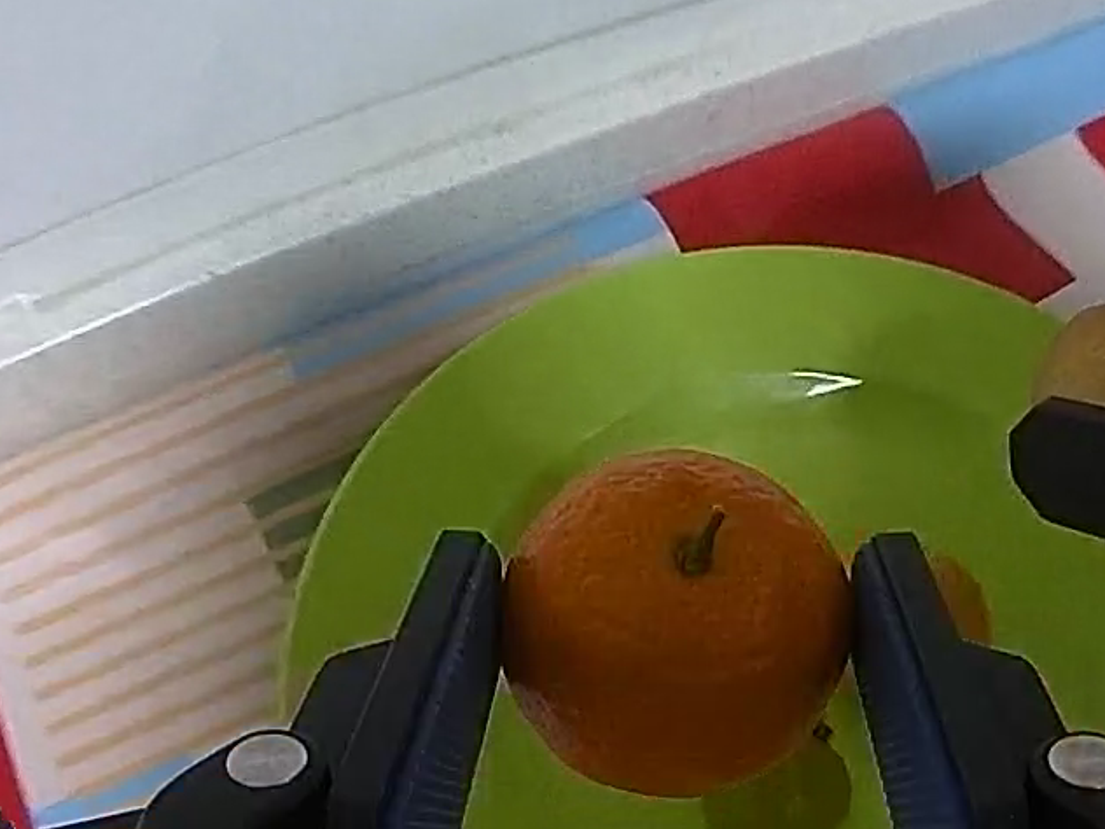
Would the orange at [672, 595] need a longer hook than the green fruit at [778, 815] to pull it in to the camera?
No

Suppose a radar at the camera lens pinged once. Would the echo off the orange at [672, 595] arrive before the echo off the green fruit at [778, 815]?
Yes

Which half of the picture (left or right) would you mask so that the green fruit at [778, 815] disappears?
Right

